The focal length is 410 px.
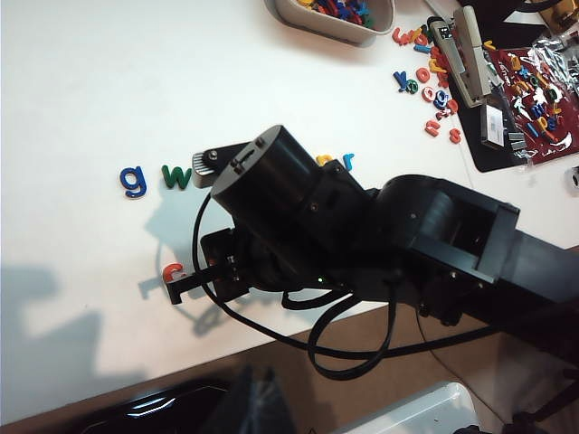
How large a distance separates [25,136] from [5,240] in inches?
4.08

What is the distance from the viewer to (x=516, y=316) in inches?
7.64

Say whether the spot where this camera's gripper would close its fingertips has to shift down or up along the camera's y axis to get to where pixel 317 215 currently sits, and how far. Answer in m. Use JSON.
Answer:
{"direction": "up", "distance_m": 0.039}

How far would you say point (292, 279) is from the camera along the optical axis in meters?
0.29

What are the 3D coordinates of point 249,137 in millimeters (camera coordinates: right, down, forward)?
(-59, -99, 508)

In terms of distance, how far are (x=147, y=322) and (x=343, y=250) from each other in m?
0.26

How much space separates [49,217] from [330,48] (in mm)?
430

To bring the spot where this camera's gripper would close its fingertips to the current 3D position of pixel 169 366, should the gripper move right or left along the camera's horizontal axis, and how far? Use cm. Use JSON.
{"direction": "left", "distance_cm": 11.7}

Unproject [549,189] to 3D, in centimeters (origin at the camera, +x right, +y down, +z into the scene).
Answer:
(45.7, -5.2, 74.9)

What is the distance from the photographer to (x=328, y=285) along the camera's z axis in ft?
0.81

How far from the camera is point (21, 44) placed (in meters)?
0.42

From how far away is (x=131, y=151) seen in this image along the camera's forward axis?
44.2cm

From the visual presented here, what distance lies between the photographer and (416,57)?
26.66 inches

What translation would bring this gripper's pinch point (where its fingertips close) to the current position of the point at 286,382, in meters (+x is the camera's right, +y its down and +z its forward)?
(-0.024, 0.466, 1.163)

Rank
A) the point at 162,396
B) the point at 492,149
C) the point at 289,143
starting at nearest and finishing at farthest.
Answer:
the point at 289,143 < the point at 492,149 < the point at 162,396

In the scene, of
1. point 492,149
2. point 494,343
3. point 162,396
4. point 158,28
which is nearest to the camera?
point 158,28

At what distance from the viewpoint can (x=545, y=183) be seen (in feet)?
2.45

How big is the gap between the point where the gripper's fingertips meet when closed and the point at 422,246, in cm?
11.8

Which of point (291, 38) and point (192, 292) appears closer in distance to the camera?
point (192, 292)

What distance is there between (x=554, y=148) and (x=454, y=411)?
20.41 inches

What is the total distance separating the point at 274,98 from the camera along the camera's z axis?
21.19 inches

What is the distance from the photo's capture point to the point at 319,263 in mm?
240

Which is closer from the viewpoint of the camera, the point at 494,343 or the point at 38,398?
the point at 38,398

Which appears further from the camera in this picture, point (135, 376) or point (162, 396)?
point (162, 396)

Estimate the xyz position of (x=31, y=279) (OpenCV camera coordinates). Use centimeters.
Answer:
(-24.3, 5.6, 37.6)

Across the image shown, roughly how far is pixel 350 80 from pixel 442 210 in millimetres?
448

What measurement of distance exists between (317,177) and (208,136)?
0.29 meters
